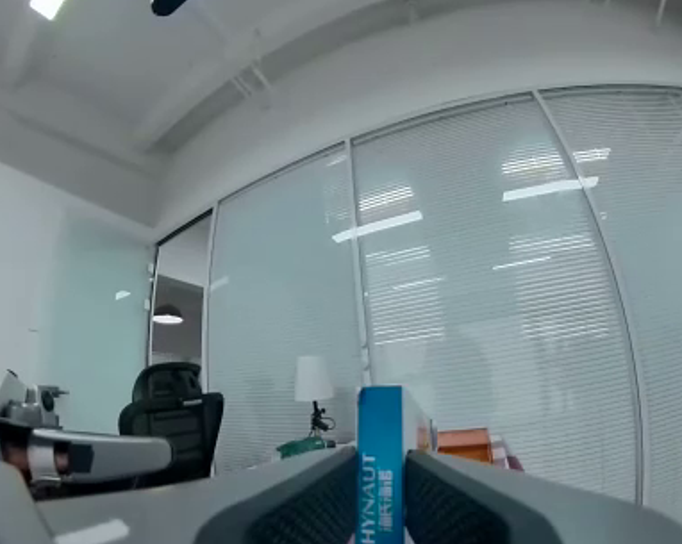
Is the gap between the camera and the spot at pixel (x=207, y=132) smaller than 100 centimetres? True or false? false
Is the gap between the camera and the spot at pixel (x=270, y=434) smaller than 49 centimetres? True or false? false
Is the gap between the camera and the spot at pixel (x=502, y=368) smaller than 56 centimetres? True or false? false
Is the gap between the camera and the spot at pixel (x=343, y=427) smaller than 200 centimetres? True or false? true
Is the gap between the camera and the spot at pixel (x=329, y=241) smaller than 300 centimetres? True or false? true
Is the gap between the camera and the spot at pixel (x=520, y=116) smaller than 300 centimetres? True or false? true
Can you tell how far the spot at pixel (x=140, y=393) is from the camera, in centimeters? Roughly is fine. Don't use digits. seventy-nine centimetres
